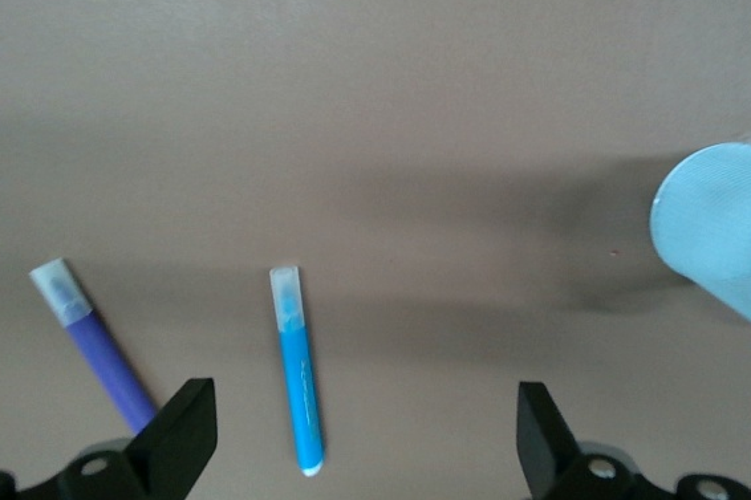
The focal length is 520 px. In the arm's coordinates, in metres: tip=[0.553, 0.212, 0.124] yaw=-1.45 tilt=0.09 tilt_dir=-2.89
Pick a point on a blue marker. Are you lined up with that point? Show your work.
Blue marker: pixel (284, 277)
Spot straight below the gripper: (382, 264)
Offset right in the image ≈ -0.055 m
Offset up in the image ≈ -0.005 m
Image right, in the arm's axes = (cos(yaw), sin(yaw)) = (cos(-1.45), sin(-1.45)) = (0.121, -0.993)
Image up, in the arm's axes = (-sin(yaw), cos(yaw)) = (0.993, 0.121)
Move = offset right × image right + offset up × image up = -0.055 × (0.121, -0.993) + (-0.005) × (0.993, 0.121) = (-0.012, 0.054) m
New position = tip + move = (0.553, 0.212) + (-0.012, 0.054) = (0.541, 0.266) m
Length of the move = √((-0.012)² + 0.054²) = 0.055 m
Lined up (within 0.02 m)? 0.055 ≥ 0.02, so no
